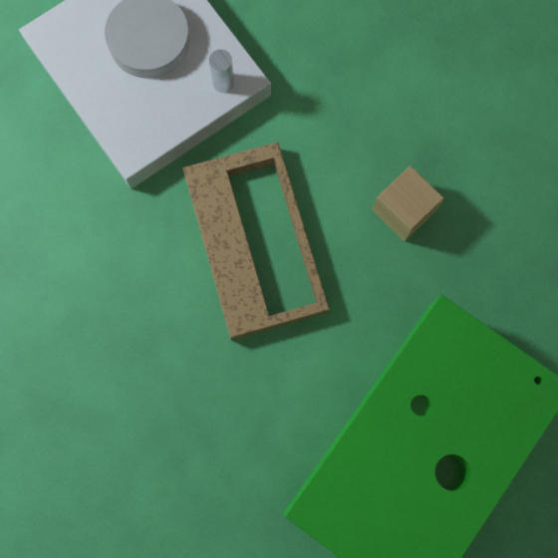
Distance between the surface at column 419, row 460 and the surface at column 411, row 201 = 14.9 cm
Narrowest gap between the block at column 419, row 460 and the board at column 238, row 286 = 4.7 cm
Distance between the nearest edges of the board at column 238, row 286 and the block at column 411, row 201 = 4.4 cm
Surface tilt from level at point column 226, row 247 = 0 deg
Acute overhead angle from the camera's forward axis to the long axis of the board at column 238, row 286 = 18 deg
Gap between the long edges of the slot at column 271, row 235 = 3.0 cm
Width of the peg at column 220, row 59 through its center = 1.3 cm
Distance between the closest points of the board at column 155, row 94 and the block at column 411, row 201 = 9.7 cm
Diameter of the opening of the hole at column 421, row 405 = 1.1 cm
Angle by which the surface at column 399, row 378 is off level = 0 deg
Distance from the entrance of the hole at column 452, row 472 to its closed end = 2.0 cm
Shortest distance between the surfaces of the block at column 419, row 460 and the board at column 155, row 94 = 16.6 cm
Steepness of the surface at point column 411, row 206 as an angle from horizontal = 0 deg
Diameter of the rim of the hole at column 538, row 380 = 0.5 cm
